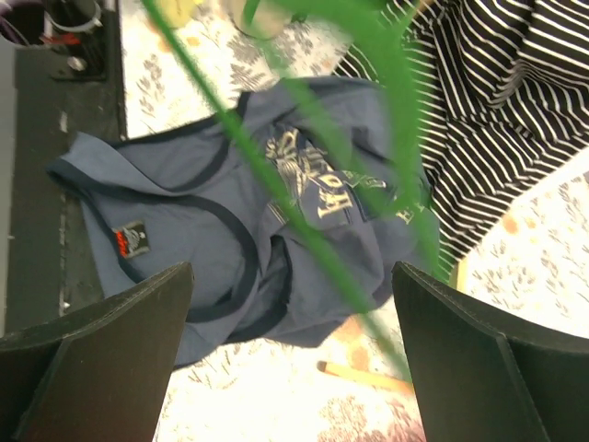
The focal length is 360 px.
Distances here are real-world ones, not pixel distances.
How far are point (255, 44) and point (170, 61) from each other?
130 millimetres

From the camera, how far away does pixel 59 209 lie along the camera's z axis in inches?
16.72

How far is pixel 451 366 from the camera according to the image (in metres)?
0.093

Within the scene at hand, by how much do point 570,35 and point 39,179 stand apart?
0.563 metres

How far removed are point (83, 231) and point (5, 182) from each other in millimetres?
110

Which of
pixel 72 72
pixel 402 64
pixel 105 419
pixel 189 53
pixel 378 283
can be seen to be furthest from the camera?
pixel 189 53

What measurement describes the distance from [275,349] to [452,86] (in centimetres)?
35.2

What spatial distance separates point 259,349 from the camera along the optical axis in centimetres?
41.7

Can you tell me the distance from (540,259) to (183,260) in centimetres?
50.5

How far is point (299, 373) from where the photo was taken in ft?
1.368

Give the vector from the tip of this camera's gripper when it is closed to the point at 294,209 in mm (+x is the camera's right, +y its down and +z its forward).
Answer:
(2, -36, 239)

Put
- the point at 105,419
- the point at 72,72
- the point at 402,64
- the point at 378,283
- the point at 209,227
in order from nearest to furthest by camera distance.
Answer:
1. the point at 105,419
2. the point at 402,64
3. the point at 378,283
4. the point at 209,227
5. the point at 72,72

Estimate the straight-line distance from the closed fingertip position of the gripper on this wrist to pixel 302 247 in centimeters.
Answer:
26.3

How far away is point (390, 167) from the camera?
410mm

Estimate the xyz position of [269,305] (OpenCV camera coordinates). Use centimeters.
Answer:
(-3.1, 9.5, 43.1)

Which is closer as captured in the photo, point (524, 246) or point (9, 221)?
point (9, 221)

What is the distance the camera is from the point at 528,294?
0.506 m

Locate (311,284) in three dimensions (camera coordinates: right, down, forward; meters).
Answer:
(0.018, 0.066, 0.398)

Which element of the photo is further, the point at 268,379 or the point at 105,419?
the point at 268,379

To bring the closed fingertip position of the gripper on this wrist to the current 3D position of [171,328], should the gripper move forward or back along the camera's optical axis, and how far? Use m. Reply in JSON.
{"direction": "back", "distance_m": 0.025}

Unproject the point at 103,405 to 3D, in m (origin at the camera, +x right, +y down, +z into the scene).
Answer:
(-0.044, 0.041, 0.081)

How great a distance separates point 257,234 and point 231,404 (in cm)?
19.4

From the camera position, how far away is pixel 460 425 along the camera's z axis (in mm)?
89

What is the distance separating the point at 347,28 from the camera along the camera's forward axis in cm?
18.5

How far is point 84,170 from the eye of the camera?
38.4 cm

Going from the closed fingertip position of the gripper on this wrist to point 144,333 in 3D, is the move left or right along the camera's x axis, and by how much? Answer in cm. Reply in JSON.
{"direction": "left", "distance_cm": 4.2}

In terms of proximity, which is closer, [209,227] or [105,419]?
[105,419]
